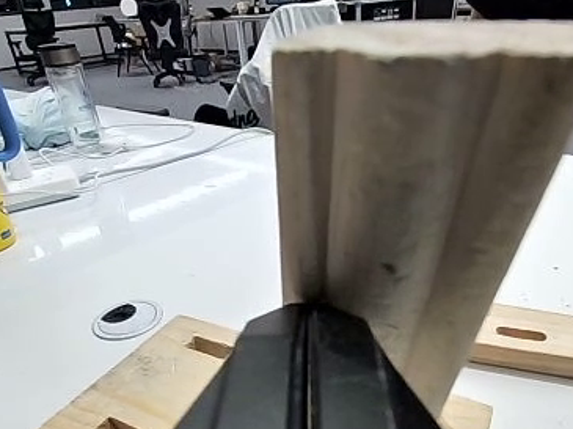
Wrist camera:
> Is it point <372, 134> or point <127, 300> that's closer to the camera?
point <372, 134>
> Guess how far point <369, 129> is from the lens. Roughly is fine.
8 centimeters
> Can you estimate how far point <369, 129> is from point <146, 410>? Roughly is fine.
25 centimeters
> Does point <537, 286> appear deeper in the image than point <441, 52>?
yes
